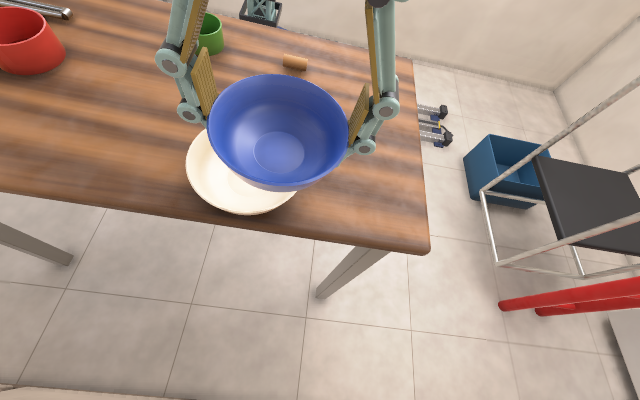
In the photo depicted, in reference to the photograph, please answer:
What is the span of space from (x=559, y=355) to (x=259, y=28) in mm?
1722

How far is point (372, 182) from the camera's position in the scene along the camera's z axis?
48.9 centimetres

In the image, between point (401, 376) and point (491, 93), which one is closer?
point (401, 376)

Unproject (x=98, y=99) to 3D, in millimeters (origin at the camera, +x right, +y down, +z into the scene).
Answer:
(-377, -171, 469)

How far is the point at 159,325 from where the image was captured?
1013 millimetres

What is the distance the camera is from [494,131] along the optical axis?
1833 mm

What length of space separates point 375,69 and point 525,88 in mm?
2602

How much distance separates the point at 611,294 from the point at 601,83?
171.8 centimetres

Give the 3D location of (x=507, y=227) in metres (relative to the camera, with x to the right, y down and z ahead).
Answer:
(1.017, 0.149, 1.491)

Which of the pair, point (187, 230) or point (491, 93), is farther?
point (491, 93)

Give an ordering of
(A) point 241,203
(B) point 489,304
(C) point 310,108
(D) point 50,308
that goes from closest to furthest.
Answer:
(C) point 310,108, (A) point 241,203, (D) point 50,308, (B) point 489,304

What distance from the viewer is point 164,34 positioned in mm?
568

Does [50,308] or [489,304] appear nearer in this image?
[50,308]

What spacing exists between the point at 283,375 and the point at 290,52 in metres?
1.05

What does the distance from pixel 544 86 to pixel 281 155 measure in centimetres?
270.7

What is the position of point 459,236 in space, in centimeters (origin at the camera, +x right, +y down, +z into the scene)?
(71.6, 18.7, 141.2)

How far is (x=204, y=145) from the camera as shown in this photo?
0.42 metres

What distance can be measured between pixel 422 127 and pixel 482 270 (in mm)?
902

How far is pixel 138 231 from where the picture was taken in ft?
3.78

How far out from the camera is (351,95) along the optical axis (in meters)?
0.58

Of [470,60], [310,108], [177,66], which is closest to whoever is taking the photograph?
[177,66]

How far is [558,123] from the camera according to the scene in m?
2.00

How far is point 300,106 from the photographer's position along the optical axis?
0.986 ft
